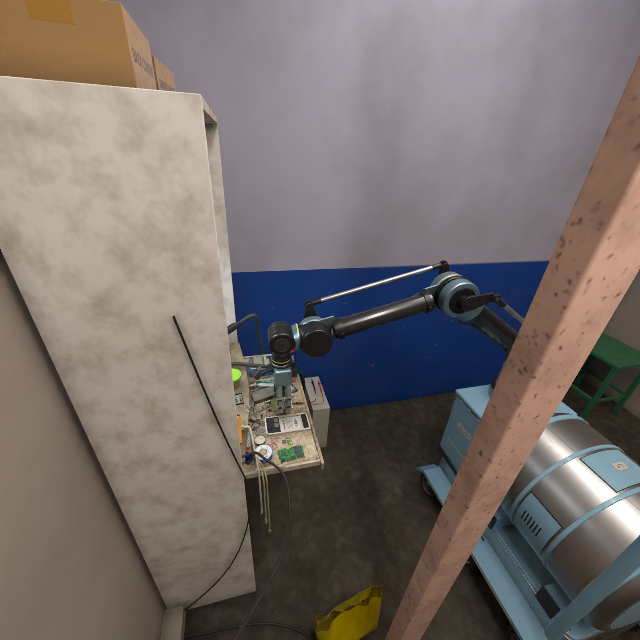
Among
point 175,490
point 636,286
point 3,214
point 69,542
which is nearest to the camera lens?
point 3,214

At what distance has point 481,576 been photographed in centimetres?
124.5

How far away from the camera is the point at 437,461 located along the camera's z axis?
5.556 feet

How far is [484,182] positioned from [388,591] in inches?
70.01

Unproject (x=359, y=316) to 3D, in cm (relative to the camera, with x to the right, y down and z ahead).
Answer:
(11.6, -1.0, 91.5)

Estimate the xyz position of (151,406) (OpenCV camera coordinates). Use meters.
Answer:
(-0.348, 0.179, 0.642)

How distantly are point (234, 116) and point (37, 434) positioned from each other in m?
1.098

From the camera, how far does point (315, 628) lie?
1.010 metres

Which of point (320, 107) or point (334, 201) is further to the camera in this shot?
point (334, 201)

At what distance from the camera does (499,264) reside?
1.722 m

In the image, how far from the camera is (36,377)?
0.517m

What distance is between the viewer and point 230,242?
4.310ft

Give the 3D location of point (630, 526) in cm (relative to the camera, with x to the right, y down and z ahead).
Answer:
(79.8, 53.0, 79.9)

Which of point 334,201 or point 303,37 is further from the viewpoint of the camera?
point 334,201

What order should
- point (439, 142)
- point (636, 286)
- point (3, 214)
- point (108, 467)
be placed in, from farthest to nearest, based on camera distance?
1. point (636, 286)
2. point (439, 142)
3. point (108, 467)
4. point (3, 214)

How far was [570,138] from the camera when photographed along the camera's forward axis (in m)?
1.454

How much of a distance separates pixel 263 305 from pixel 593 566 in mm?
1396

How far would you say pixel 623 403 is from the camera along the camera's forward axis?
2.026 meters

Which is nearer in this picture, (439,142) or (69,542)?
(69,542)

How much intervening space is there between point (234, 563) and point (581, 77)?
7.659 ft

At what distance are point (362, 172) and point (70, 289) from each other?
1.144 metres

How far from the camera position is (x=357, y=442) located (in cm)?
177.4

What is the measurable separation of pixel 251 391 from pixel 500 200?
1471mm
